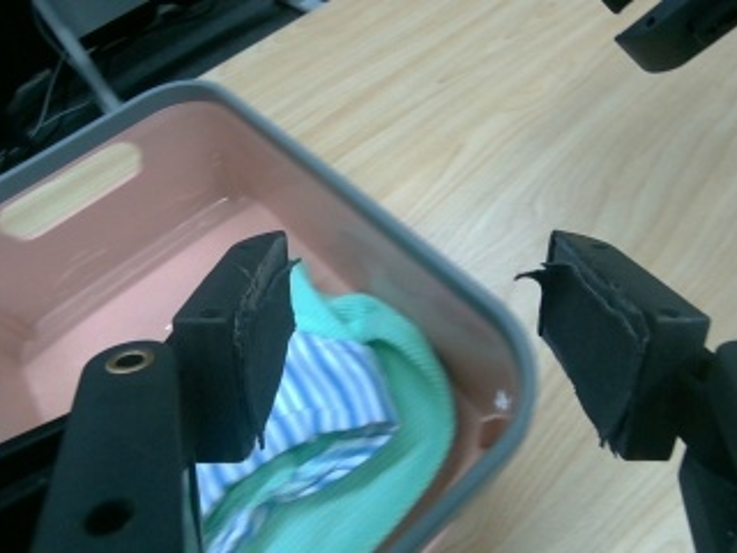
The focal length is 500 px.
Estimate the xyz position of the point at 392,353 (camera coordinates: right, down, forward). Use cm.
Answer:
(1.2, 3.7, 23.9)

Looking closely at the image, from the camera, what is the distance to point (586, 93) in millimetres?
355

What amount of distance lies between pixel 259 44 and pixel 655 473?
0.459 m

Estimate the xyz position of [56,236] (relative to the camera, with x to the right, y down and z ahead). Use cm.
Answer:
(-18.1, -2.3, 29.4)

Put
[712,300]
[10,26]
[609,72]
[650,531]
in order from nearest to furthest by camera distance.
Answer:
[650,531] → [712,300] → [609,72] → [10,26]

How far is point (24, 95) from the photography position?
1.734 metres

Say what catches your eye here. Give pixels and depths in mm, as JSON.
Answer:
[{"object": "mint-green knitted cloth", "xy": [401, 415], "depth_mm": 230}]

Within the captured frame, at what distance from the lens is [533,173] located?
0.320 meters

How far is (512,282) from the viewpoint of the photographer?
27.8 centimetres

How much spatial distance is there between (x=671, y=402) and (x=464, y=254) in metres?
0.221

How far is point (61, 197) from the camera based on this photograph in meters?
0.285

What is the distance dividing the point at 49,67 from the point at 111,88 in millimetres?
281

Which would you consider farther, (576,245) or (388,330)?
(388,330)

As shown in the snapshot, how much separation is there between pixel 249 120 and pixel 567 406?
213 millimetres

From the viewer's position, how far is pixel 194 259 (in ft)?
1.060

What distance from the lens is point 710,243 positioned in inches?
10.58

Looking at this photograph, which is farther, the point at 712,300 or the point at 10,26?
the point at 10,26

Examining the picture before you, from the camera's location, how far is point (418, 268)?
201 mm
